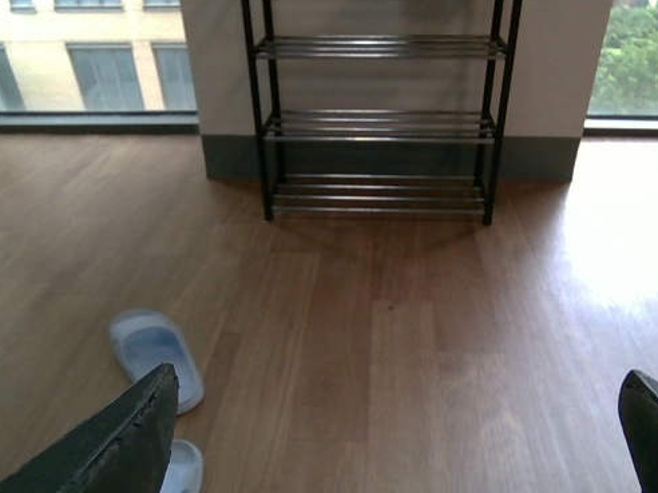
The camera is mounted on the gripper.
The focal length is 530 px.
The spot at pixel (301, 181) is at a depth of 141.1 cm.
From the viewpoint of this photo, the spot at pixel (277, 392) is 78.5 cm away.
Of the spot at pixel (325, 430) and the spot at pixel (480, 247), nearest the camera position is the spot at pixel (325, 430).
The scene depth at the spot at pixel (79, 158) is 167.8 cm.
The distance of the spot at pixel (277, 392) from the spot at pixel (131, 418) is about 73.0 cm.
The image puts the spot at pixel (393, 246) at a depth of 113.9 cm.
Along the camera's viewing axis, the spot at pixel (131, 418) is 8.2 cm out.
